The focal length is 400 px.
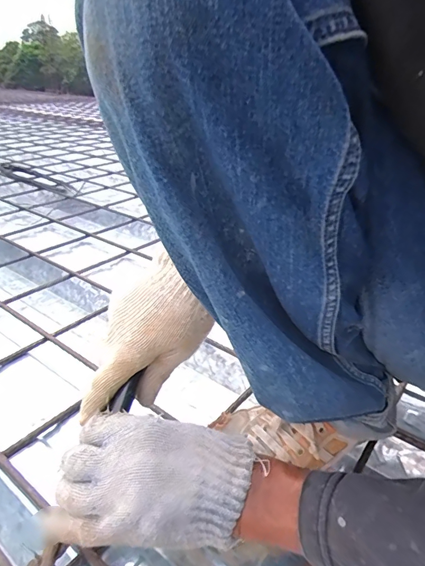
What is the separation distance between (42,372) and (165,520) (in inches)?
14.53

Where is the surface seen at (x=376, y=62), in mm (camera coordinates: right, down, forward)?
(70, -94, 171)

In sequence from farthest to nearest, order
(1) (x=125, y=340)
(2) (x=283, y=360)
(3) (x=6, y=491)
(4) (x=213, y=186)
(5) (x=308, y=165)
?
(3) (x=6, y=491)
(1) (x=125, y=340)
(2) (x=283, y=360)
(4) (x=213, y=186)
(5) (x=308, y=165)

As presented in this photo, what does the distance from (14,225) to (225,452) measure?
37.56 inches

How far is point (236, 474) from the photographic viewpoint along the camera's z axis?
0.287 meters

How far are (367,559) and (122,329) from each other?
0.239 meters

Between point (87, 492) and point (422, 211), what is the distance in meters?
0.285

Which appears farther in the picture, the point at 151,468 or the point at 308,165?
the point at 151,468

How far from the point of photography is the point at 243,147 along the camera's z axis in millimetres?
175

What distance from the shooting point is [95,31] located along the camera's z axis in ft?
0.550

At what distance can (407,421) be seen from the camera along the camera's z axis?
481mm

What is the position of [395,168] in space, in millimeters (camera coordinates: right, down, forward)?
(100, -63, 221)

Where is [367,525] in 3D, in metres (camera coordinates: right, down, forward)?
(0.091, 0.143, 0.234)

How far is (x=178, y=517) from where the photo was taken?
0.269m

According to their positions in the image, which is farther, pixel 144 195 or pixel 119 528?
pixel 119 528

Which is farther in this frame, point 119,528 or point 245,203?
point 119,528

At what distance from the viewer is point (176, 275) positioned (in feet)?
1.183

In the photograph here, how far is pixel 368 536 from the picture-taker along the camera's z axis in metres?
0.230

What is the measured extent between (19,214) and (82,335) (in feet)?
1.732

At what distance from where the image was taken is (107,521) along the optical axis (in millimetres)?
267

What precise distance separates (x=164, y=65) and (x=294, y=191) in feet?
0.269

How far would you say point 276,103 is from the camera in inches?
6.52

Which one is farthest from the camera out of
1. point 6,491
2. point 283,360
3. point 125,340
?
point 6,491
